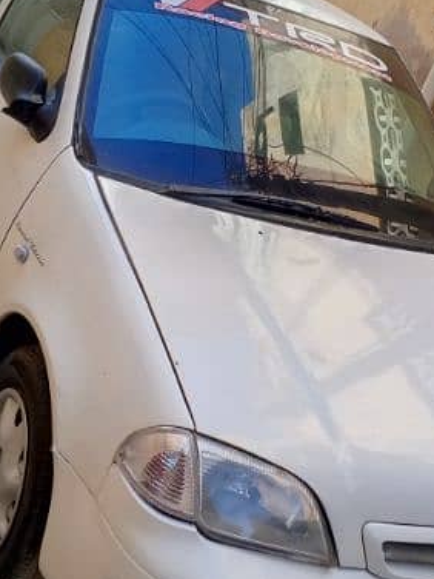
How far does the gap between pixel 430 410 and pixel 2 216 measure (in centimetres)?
141

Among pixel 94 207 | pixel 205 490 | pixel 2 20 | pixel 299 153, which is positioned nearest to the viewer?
pixel 205 490

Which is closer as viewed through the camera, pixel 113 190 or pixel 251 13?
pixel 113 190

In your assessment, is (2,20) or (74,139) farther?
(2,20)

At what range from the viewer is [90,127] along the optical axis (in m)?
2.85

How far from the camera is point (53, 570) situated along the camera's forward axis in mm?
2225

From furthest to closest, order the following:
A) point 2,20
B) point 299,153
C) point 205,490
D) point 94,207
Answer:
point 2,20 > point 299,153 > point 94,207 > point 205,490

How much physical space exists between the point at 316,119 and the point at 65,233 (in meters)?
1.02

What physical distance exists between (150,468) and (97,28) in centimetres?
161

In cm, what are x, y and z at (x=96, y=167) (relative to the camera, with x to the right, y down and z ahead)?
(-33, -34, 274)

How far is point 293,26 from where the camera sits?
3.48 metres

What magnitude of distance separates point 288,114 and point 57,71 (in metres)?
0.74

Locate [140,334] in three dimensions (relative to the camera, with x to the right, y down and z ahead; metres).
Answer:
(-0.17, 0.10, 2.19)

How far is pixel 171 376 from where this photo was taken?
2092 mm

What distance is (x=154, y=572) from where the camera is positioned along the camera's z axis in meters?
1.97

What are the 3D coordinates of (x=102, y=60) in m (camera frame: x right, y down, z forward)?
(-0.35, -0.70, 3.02)

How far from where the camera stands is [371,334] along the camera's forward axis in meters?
2.48

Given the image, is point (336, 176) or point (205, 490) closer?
point (205, 490)

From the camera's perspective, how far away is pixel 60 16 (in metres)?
3.36

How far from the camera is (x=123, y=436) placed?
2074 mm

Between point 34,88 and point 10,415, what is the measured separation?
3.15 feet

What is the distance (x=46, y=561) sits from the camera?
7.38 ft

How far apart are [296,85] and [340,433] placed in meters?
1.50
